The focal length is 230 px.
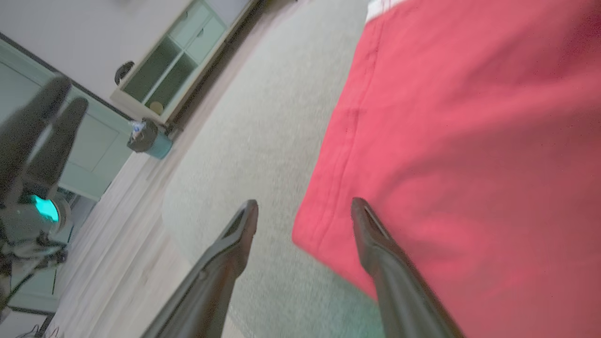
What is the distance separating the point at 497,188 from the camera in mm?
70

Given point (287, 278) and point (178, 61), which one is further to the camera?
point (178, 61)

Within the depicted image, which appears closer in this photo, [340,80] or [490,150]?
[490,150]

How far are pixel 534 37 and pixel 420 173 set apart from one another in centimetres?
5.1

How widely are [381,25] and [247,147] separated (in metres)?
0.18

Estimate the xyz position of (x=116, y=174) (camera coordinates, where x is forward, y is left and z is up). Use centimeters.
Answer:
(267.3, 216.4, 15.3)

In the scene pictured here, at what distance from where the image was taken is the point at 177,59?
1810mm

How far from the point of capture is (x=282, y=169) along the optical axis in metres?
0.21

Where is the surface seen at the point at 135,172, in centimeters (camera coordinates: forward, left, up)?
(227.5, 164.5, 15.3)

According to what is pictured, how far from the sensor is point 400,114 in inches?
3.87

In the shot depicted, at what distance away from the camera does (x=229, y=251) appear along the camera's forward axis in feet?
0.26

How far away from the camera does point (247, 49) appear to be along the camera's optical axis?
1.91 meters

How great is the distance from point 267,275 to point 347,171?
10.8cm

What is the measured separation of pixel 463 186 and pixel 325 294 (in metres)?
0.10

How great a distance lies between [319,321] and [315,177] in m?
0.09

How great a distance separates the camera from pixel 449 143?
0.253 feet

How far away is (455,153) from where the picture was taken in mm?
76

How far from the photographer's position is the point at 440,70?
0.09 metres

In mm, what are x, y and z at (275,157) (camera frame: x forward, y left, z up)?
(220, 24, 28)

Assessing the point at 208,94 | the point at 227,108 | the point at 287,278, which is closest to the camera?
the point at 287,278

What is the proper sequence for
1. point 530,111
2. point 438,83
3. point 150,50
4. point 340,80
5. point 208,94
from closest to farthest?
point 530,111, point 438,83, point 340,80, point 150,50, point 208,94

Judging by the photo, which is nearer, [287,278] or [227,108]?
[287,278]

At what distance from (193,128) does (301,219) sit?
1953 mm
